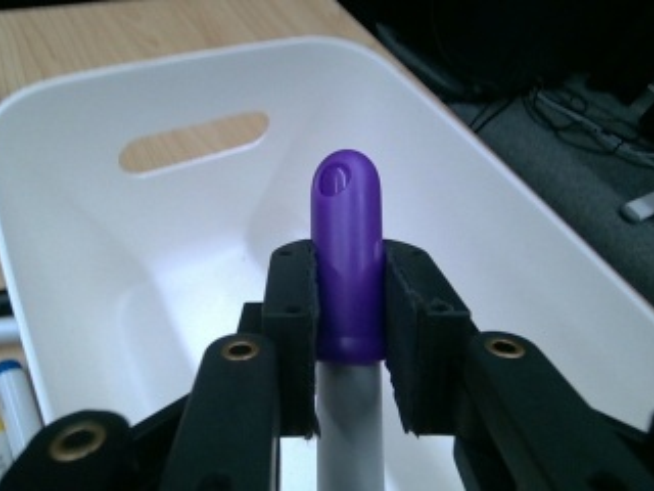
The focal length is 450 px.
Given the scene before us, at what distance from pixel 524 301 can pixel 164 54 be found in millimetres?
399

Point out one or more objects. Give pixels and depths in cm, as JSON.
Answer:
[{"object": "white bin", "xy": [131, 277], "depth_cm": 26.7}]

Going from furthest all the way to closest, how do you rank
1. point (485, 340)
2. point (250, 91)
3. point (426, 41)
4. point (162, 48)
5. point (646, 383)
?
point (426, 41)
point (162, 48)
point (250, 91)
point (646, 383)
point (485, 340)

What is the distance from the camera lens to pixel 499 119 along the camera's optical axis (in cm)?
163.9

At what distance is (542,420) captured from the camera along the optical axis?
54mm

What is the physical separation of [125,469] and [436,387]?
1.91 inches

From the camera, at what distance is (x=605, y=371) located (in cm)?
18.5

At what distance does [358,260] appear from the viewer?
0.313 ft

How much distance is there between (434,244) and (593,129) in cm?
179.6

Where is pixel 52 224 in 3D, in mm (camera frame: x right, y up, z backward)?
(-121, 9, -190)

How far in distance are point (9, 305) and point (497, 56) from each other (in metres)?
1.574

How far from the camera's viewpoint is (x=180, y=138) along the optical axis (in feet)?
1.217

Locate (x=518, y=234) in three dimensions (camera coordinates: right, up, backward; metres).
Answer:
(0.083, 0.005, -0.196)

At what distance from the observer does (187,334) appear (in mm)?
268

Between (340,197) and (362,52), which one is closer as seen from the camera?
(340,197)

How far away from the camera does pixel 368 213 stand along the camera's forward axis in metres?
0.102

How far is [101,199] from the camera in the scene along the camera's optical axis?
0.720 ft
